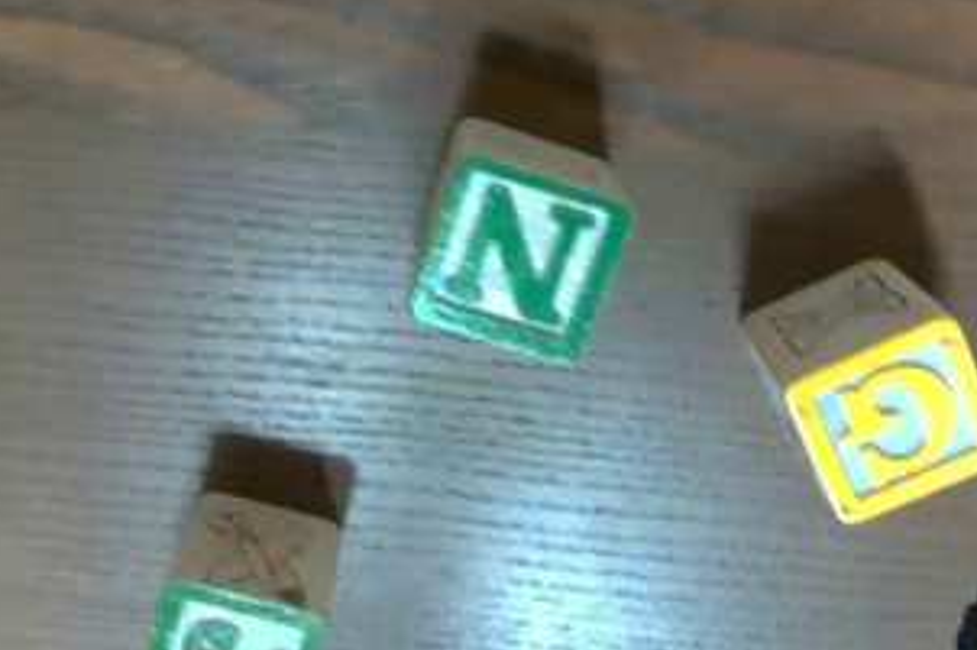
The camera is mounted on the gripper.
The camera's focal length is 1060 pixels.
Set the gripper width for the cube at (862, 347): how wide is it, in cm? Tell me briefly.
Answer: The true width of the cube at (862, 347) is 3.1 cm.
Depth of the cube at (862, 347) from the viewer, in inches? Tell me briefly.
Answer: The range from the camera to the cube at (862, 347) is 6.8 in.
